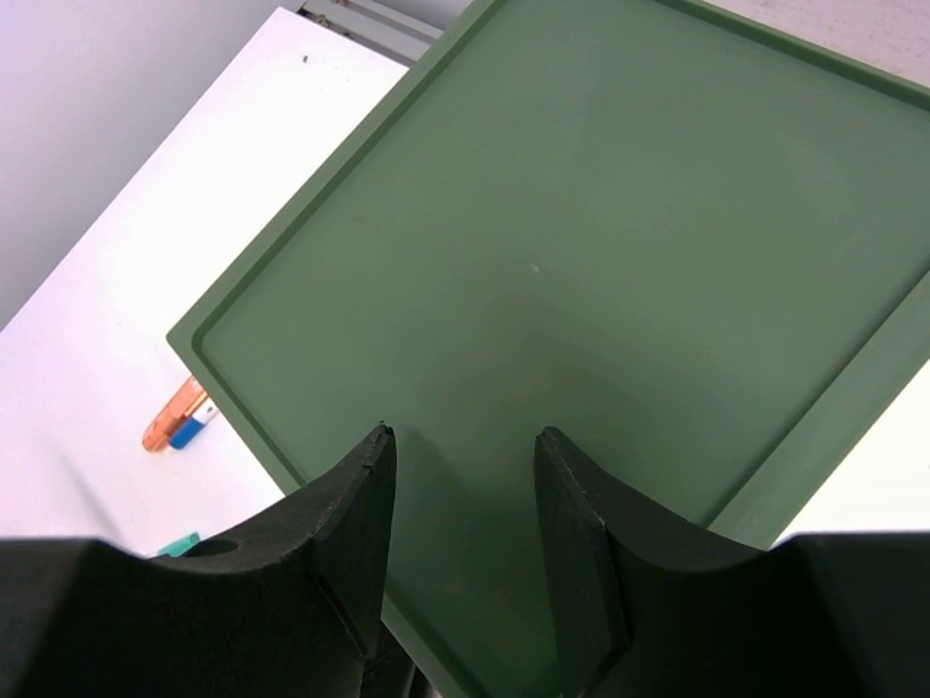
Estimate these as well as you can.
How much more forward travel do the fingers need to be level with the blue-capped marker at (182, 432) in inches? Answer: The fingertips would draw even with the blue-capped marker at (182, 432) after a forward move of 6.8 in.
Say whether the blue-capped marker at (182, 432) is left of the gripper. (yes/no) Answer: yes
